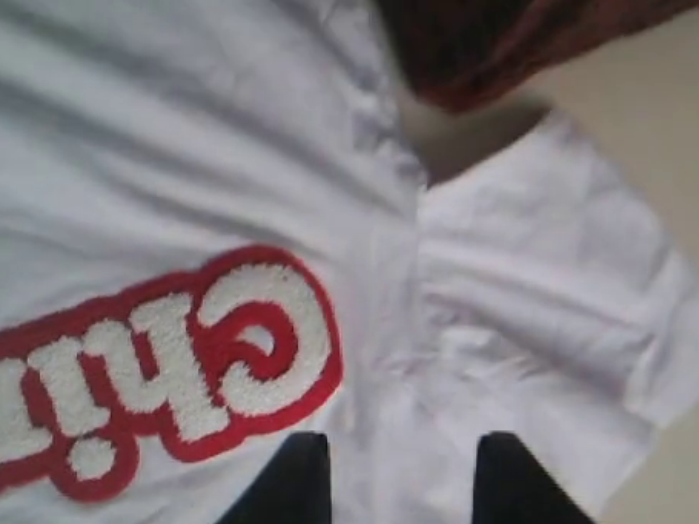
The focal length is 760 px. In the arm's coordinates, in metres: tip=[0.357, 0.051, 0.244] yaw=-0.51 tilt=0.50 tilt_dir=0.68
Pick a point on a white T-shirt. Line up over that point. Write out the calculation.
White T-shirt: at (189, 257)
Going straight down, the gripper lands at: (288, 396)
Gap right in the image ≈ -0.047 m
Gap up in the image ≈ 0.064 m
Image right, in the arm's axes = (cos(yaw), sin(yaw)) = (cos(-0.51), sin(-0.51)) = (0.873, -0.488)
Image up, in the arm's axes = (-sin(yaw), cos(yaw)) = (0.488, 0.873)
Move = gap right × image right + gap up × image up = -0.047 × (0.873, -0.488) + 0.064 × (0.488, 0.873) = (-0.010, 0.079) m
New position = tip + move = (0.357, 0.051) + (-0.010, 0.079) = (0.347, 0.130) m
Length of the move = √((-0.010)² + 0.079²) = 0.080 m
Already lined up (within 0.02 m)? 0.080 ≥ 0.02, so no
